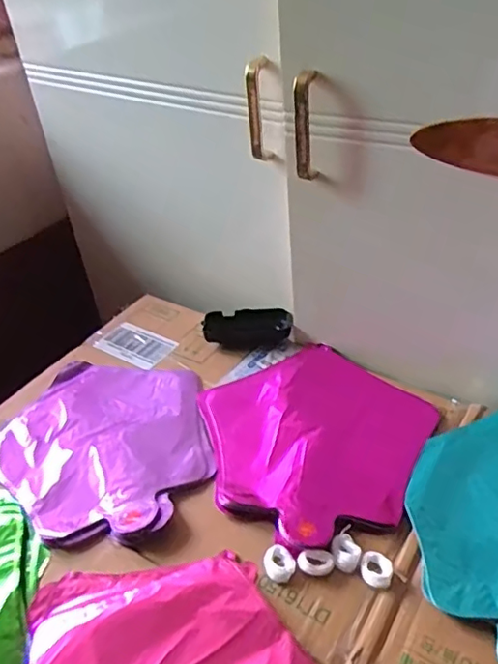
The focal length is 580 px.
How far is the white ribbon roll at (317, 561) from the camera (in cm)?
48.7
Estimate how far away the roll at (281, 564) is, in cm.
49.8
